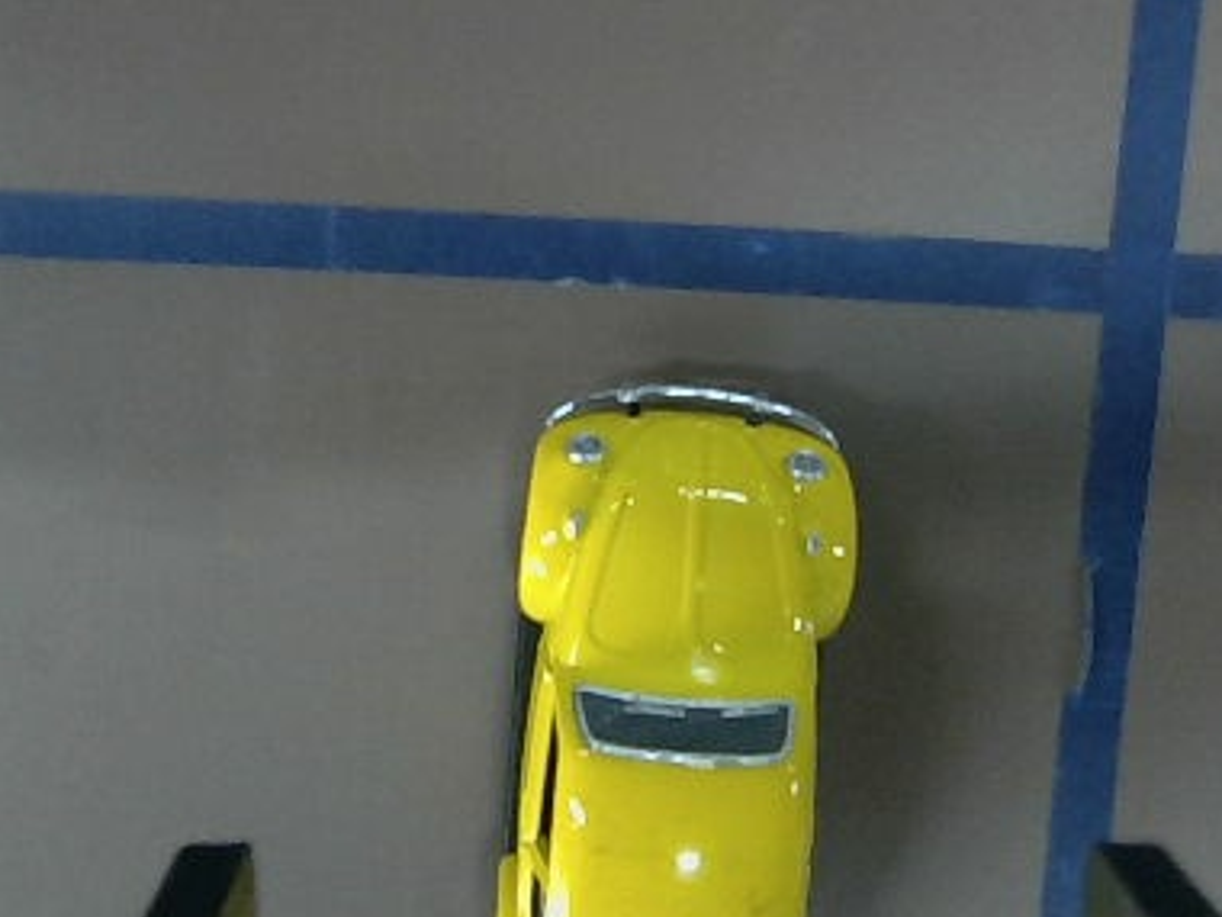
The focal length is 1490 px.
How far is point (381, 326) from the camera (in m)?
0.224
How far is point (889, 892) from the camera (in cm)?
23.9
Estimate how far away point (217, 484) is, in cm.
22.7
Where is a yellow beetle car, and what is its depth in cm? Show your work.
Pixel: (689, 526)
Edge pixels: (522, 744), (814, 767)
Size in pixels = √((814 − 522)² + (767 − 744)²) = 293 px
Physical size ≈ 4.1 cm
Depth = focal length × physical size / size in pixels = 1490 × 4.1 / 293 = 20.8 cm
